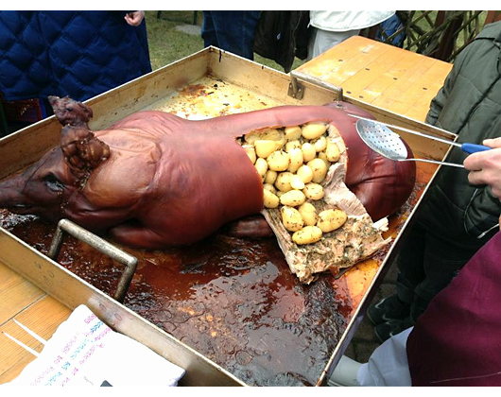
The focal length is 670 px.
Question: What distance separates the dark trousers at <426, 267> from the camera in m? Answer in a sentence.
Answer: The camera is separated from the dark trousers at <426, 267> by 2.05 m.

